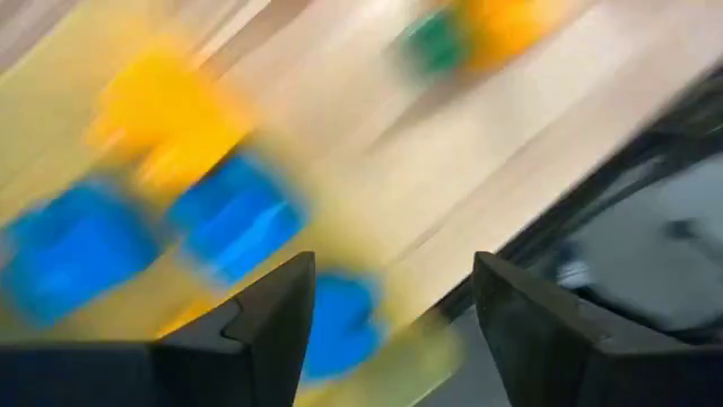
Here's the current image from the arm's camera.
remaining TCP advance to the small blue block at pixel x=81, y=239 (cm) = 8
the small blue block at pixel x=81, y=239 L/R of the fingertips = left
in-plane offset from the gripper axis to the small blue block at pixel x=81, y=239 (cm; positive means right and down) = -17, 3
